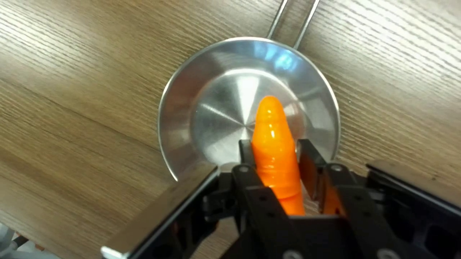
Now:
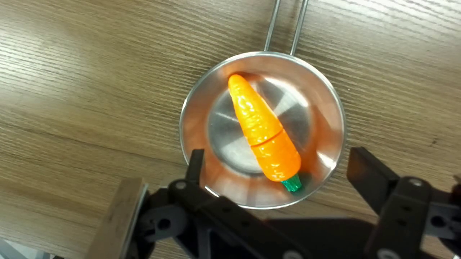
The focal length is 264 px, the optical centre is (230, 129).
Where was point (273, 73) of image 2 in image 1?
[272, 68]
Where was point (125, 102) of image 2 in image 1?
[111, 70]
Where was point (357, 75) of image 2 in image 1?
[361, 89]
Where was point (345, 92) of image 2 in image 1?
[345, 105]
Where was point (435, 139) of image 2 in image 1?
[435, 175]
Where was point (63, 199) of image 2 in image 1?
[23, 162]
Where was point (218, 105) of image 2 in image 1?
[207, 91]
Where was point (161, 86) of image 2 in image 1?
[152, 60]
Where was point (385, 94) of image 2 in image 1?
[388, 115]
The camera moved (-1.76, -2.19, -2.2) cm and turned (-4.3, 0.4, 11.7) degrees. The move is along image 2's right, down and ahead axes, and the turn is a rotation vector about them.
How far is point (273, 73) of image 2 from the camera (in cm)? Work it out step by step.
Match in image 1: (272, 68)
Lens distortion: small
Without the rotation = (272, 68) rotated by (4.3, -0.4, -11.7) degrees = (255, 40)
Disparity in y = 40 - 73 = -33 px
Pixels from centre = 40 - 129 = -89 px
Depth = (focal length * move down - pixels from centre * move ahead) / disparity = (264 * (-2.19) - (-89) * (-2.2)) / (-33) = (-578.16 - 195.8) / (-33) = -773.96 / (-33) = 23.5 cm
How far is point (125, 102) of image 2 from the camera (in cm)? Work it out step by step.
Match in image 1: (111, 70)
Lens distortion: small
Without the rotation = (111, 70) rotated by (4.3, -0.4, -11.7) degrees = (95, 75)
Disparity in x = 95 - 125 = -30 px
Pixels from centre = 95 - 230 = -135 px
Depth = (focal length * move right - pixels from centre * move ahead) / disparity = (264 * (-1.76) - (-135) * (-2.2)) / (-30) = (-464.64 - 297) / (-30) = -761.64 / (-30) = 25.4 cm
